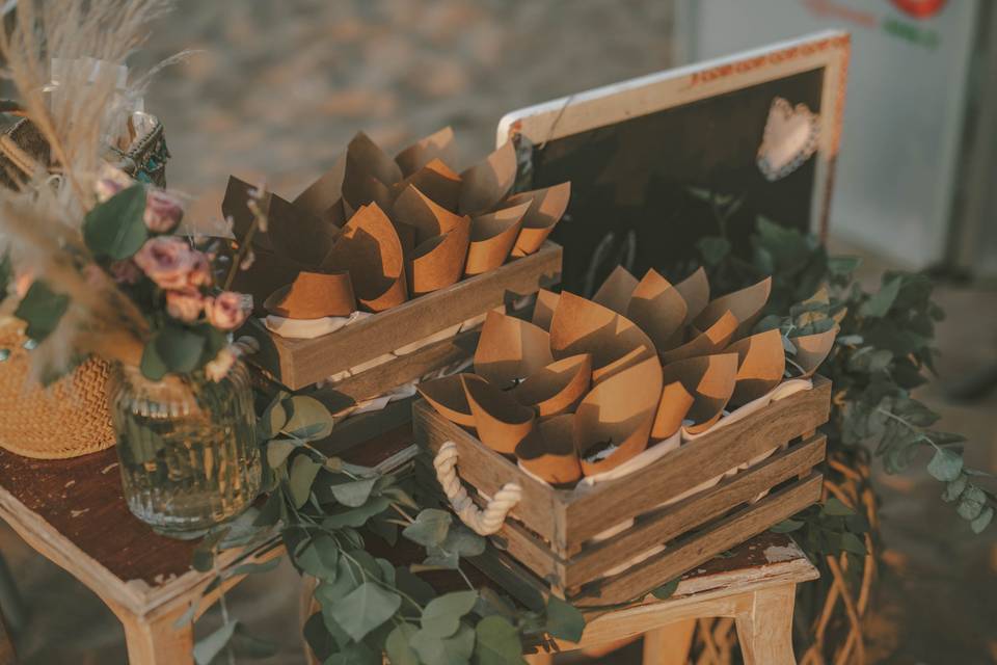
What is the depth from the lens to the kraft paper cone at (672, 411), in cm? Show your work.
Opposite edges: (679, 381), (660, 441)
True span across the view ≈ 5.1 cm
Span in pixels = √((679 − 660)² + (441 − 381)²) = 63 px
Focal length ≈ 1090 px
Distance from the camera = focal length × true span ÷ span in pixels = 1090 × 5.1 ÷ 63 = 88.2 cm
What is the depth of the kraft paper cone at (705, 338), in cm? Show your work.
Opposite edges: (664, 364), (735, 316)
True span across the view ≈ 7.7 cm
Span in pixels = √((735 − 664)² + (364 − 316)²) = 86 px
Distance from the camera = focal length × true span ÷ span in pixels = 1090 × 7.7 ÷ 86 = 97.6 cm
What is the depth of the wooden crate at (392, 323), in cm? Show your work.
Opposite edges: (259, 362), (562, 269)
True span across the view ≈ 30.4 cm
Span in pixels = √((562 − 259)² + (362 − 269)²) = 317 px
Distance from the camera = focal length × true span ÷ span in pixels = 1090 × 30.4 ÷ 317 = 104.5 cm
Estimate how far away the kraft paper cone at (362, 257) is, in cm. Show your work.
Opposite edges: (371, 202), (371, 312)
True span across the view ≈ 10.2 cm
Span in pixels = 312 − 202 = 110 px
Distance from the camera = focal length × true span ÷ span in pixels = 1090 × 10.2 ÷ 110 = 101.1 cm
